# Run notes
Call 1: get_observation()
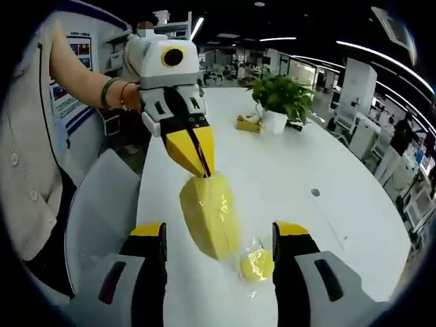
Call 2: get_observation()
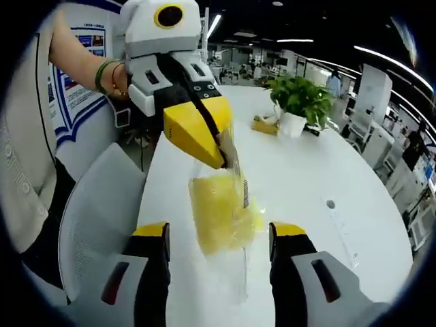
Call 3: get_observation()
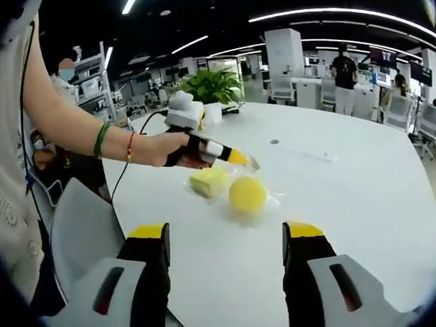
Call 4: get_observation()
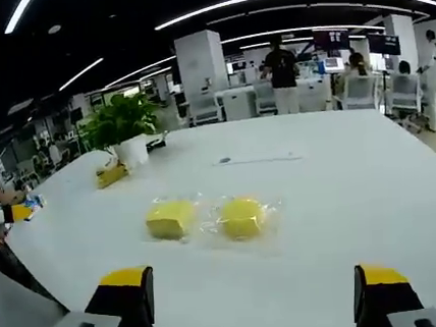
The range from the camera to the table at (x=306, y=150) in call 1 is 640mm.
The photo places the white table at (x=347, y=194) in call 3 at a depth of 305mm.
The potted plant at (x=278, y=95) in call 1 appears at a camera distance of 585mm.
